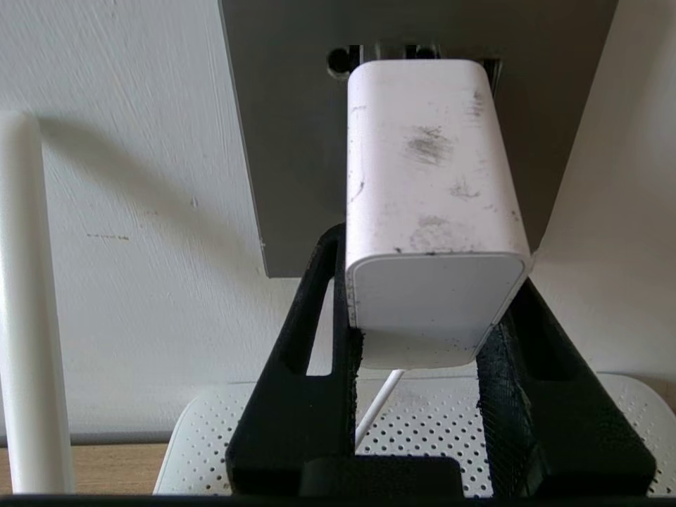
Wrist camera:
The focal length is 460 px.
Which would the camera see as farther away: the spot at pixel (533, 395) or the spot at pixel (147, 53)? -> the spot at pixel (147, 53)
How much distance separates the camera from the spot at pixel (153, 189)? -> roughly 14.1 cm
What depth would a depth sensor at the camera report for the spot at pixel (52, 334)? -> roughly 13.1 cm
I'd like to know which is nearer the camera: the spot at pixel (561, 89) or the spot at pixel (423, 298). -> the spot at pixel (423, 298)
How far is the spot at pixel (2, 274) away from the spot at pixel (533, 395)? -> roughly 13.1 cm
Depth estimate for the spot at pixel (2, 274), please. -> roughly 12.4 cm
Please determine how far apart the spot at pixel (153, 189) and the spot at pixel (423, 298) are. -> roughly 9.5 cm
